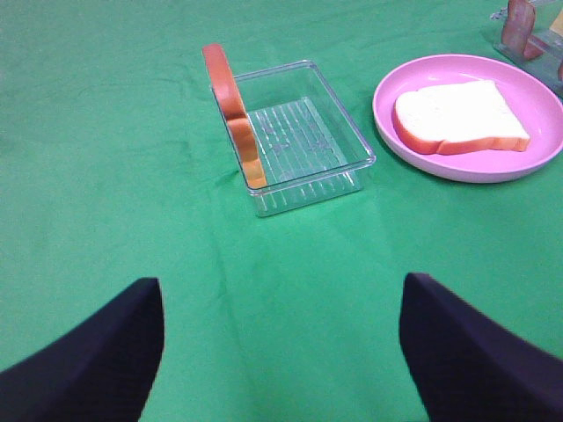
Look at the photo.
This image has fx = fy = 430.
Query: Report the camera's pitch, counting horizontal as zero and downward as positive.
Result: 52°
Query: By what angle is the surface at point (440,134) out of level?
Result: 3°
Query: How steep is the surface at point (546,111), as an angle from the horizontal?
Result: 57°
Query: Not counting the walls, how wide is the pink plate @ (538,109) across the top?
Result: 198 millimetres
